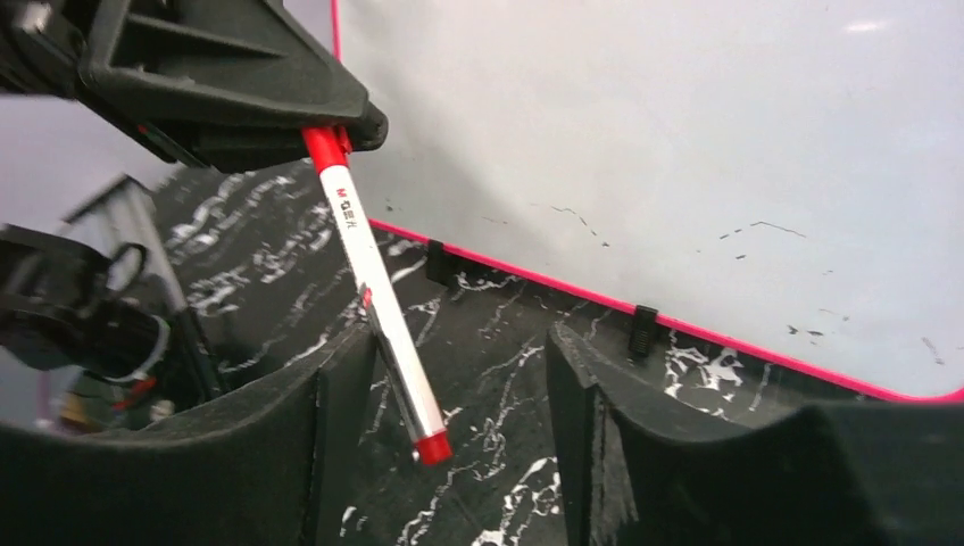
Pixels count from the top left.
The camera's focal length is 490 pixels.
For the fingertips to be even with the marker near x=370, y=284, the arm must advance 1.2 cm.
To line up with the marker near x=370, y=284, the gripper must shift left.
